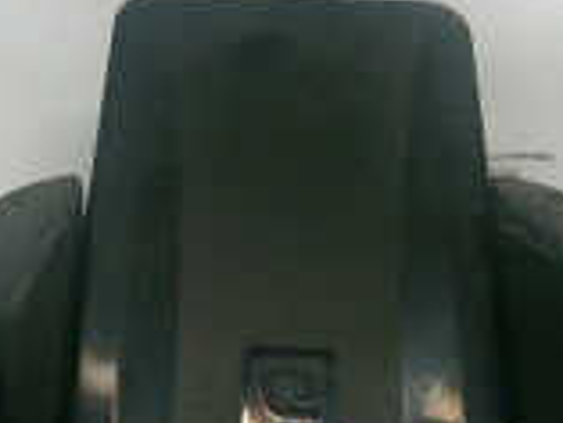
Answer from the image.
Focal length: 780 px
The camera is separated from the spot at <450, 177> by 95 mm.
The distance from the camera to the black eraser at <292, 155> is 94 mm.
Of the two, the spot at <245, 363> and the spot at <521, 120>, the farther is the spot at <521, 120>.
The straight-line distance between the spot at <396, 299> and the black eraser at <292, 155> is 21 mm.
